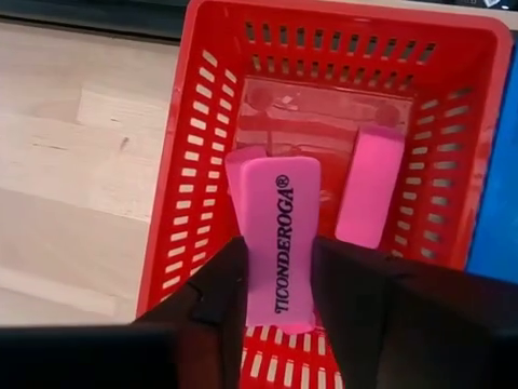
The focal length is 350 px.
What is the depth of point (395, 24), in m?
0.12
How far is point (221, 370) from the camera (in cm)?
6.2
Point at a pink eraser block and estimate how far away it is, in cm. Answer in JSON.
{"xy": [378, 150], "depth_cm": 15.9}
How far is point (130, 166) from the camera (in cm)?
19.8
